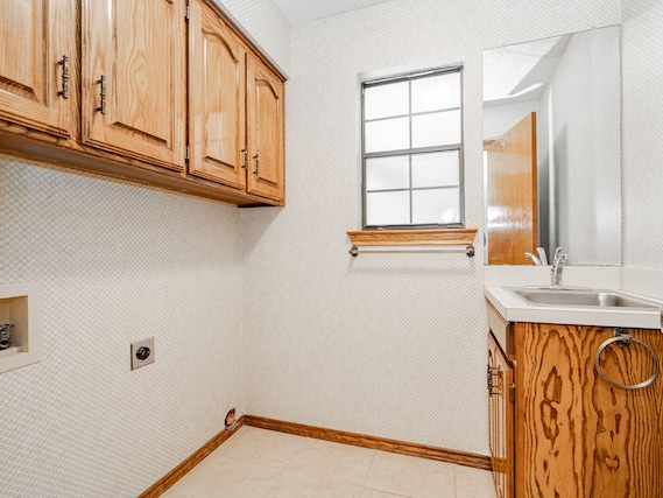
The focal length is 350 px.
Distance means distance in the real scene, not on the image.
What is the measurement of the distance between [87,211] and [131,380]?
744 millimetres

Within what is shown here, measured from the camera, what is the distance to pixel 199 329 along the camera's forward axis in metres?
1.94

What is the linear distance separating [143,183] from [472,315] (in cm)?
177

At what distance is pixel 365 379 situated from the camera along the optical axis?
6.77 ft

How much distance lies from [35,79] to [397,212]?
1733mm

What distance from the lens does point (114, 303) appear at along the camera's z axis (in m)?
1.47

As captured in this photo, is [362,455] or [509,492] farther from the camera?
[362,455]

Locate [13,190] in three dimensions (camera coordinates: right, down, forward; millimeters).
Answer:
(-1036, -190, 1138)

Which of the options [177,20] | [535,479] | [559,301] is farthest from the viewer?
[559,301]

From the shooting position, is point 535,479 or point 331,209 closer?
point 535,479

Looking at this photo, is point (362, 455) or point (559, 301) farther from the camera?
point (362, 455)

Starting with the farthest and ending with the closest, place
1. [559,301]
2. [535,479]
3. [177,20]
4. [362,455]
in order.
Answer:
[362,455] → [559,301] → [177,20] → [535,479]

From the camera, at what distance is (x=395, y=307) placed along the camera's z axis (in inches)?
79.0

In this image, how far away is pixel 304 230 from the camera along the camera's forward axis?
2184 millimetres

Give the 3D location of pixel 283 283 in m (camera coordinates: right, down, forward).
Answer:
(-0.31, 0.23, 2.23)

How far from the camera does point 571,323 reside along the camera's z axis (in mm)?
1073

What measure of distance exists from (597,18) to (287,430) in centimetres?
284

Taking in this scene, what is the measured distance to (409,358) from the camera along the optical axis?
1975mm

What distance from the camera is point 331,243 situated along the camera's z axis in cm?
213

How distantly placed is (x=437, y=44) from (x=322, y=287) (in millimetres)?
1539

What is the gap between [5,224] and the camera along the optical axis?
111 centimetres

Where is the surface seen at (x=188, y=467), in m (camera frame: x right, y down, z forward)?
(-0.75, 1.14, 1.82)

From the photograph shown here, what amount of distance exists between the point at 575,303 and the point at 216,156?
5.89 ft
